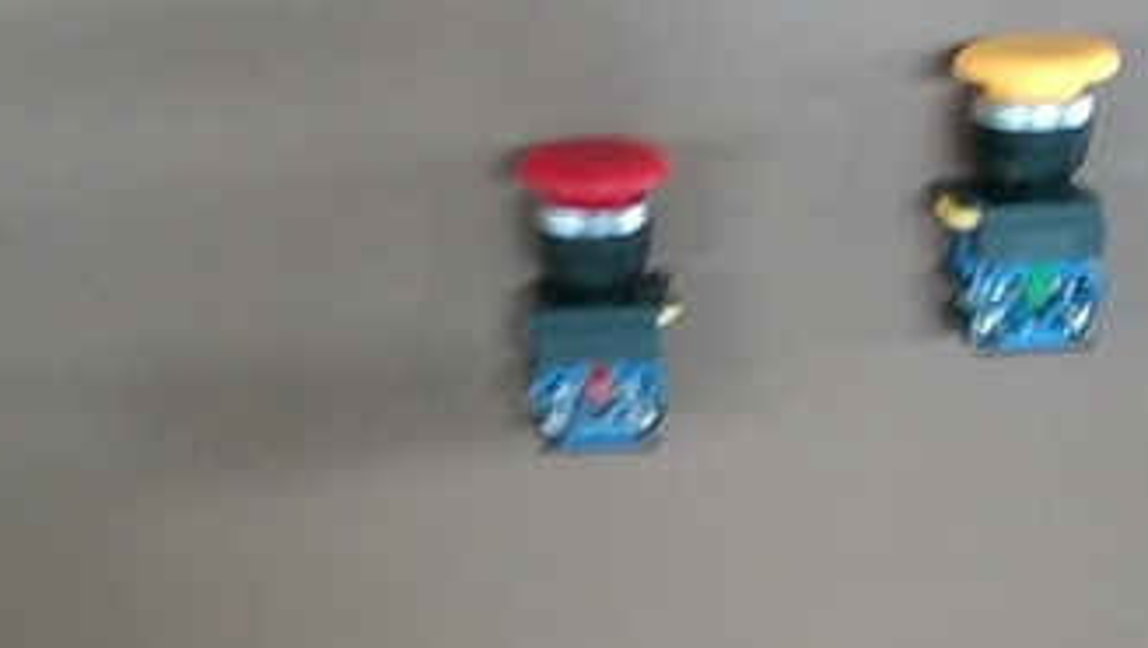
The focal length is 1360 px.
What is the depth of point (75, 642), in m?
0.401
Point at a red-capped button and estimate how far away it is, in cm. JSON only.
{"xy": [593, 173], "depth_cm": 33.6}
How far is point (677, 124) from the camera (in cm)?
35.5
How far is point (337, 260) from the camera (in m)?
0.366
